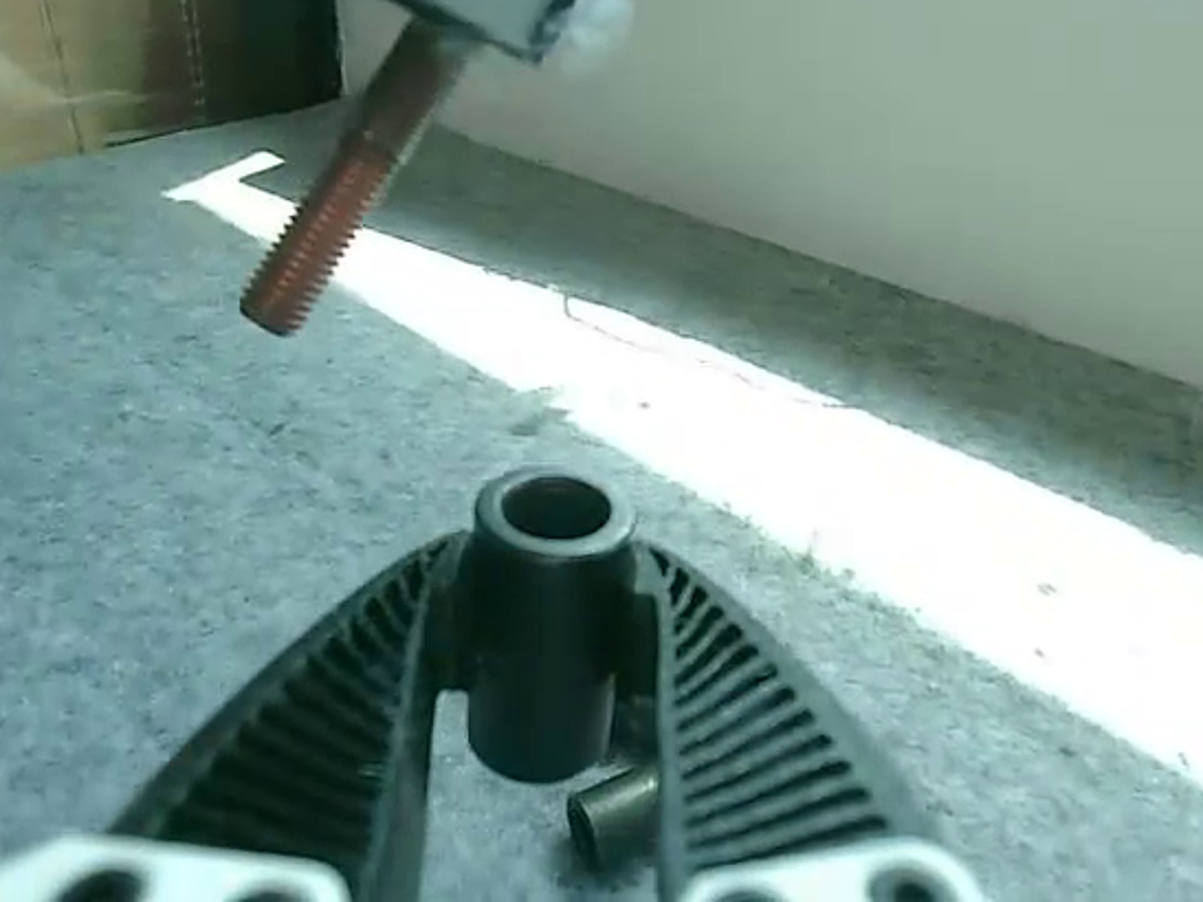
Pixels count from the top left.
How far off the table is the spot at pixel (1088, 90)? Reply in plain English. The spot at pixel (1088, 90) is 11.1 centimetres above the table.
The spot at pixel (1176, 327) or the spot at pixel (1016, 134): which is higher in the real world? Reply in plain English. Of the spot at pixel (1176, 327) and the spot at pixel (1016, 134), the spot at pixel (1016, 134) is higher.
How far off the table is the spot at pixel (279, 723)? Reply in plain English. The spot at pixel (279, 723) is 14.3 centimetres above the table.
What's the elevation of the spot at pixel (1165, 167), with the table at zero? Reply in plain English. The spot at pixel (1165, 167) is 8.7 centimetres above the table.
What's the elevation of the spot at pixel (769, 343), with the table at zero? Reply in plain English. The spot at pixel (769, 343) is 0.0 centimetres above the table.
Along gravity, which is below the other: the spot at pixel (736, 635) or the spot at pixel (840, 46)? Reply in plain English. Of the spot at pixel (736, 635) and the spot at pixel (840, 46), the spot at pixel (840, 46) is lower.
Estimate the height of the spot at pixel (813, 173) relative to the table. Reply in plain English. The spot at pixel (813, 173) is 4.3 centimetres above the table.
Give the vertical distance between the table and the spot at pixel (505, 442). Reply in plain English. Measured up from the table, the spot at pixel (505, 442) is at 0.0 centimetres.
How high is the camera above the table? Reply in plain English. The camera is 21.7 centimetres above the table.
